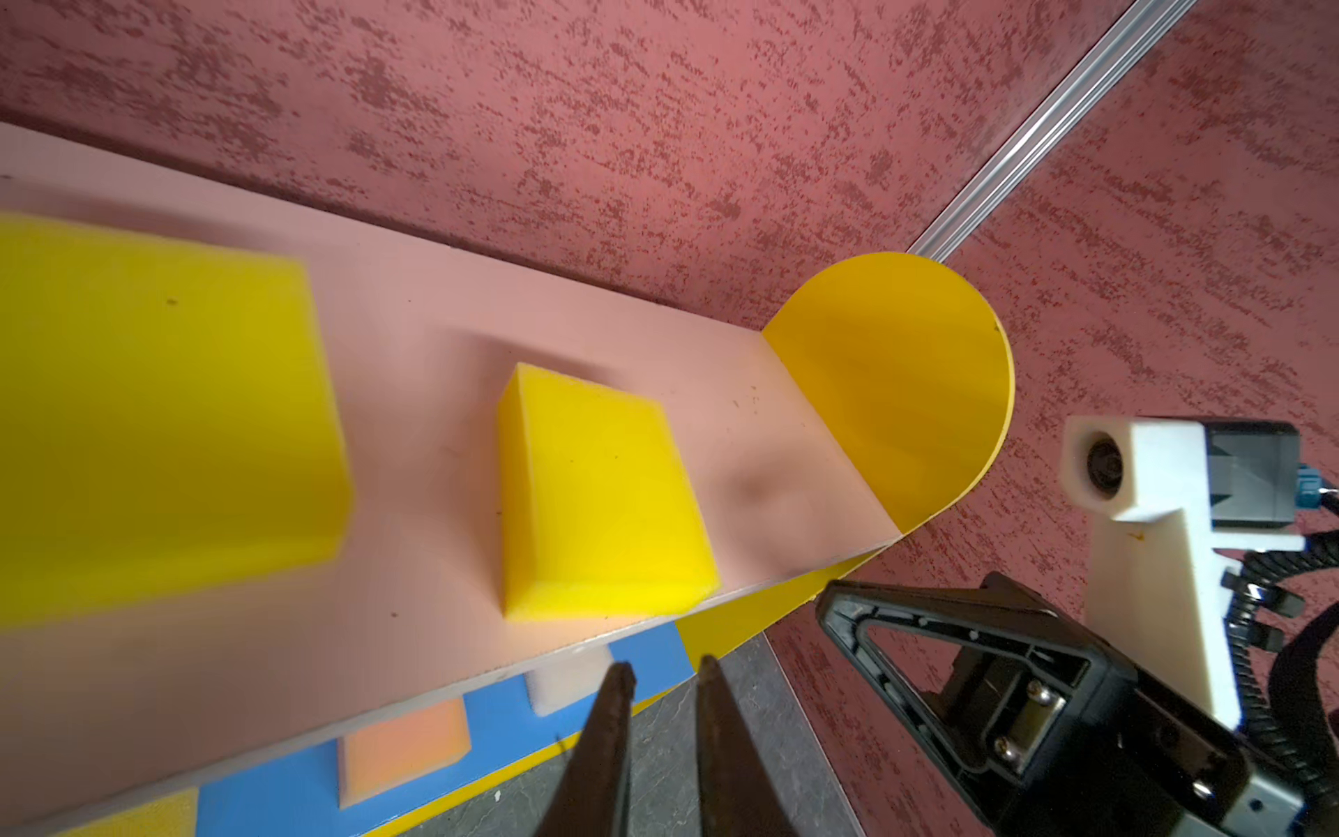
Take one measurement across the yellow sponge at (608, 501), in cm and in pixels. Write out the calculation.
True span ≈ 8.5 cm
Opposite edges: (605, 387), (611, 615)
Span in pixels = sqrt((611 - 605)^2 + (615 - 387)^2) = 228 px
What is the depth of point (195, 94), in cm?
23.8
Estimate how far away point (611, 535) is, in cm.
15.7
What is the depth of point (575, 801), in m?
0.06
